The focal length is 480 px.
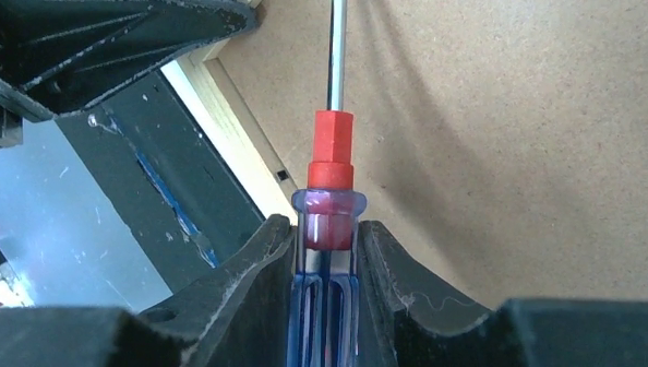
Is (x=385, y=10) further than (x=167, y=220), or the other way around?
(x=167, y=220)

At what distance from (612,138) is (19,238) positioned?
0.588 meters

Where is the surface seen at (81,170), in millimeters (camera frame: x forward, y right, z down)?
(349, -178, -9)

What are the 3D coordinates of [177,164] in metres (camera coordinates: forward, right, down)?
(0.268, -0.082, -0.011)

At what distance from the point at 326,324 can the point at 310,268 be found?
15 mm

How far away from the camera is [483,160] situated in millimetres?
146

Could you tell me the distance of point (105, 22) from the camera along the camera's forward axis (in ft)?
0.494

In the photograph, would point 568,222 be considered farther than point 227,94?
No

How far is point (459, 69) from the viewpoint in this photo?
0.139 metres

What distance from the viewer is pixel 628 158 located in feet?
0.396

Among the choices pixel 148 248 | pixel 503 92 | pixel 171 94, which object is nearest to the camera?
pixel 503 92

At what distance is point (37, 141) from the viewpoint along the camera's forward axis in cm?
38.3

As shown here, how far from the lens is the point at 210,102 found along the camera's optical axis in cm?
20.8

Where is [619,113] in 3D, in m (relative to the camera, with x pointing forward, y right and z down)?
(0.118, 0.076, -0.018)

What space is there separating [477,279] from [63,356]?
0.154m

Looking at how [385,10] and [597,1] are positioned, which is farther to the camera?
[385,10]

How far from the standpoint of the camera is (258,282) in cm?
9.2

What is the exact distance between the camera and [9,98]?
0.504ft

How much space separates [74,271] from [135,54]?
354 mm

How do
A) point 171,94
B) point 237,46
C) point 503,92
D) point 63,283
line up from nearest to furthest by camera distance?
1. point 503,92
2. point 237,46
3. point 171,94
4. point 63,283

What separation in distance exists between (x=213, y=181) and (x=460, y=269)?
0.463 ft

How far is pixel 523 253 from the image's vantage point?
15.1 cm

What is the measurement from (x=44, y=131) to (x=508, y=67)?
357 millimetres
